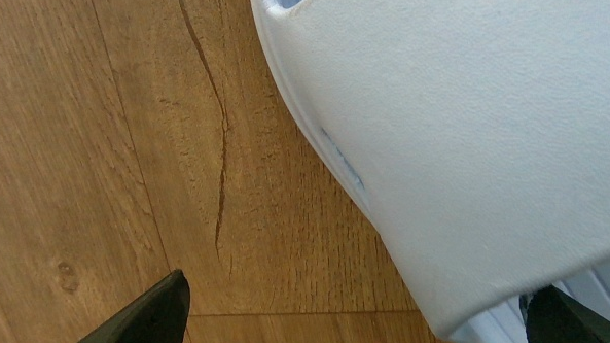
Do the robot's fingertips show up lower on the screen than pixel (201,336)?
no
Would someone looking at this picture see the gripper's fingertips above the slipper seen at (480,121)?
no
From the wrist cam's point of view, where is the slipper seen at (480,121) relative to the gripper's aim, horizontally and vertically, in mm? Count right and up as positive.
(20, 45)
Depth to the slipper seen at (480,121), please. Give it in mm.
71
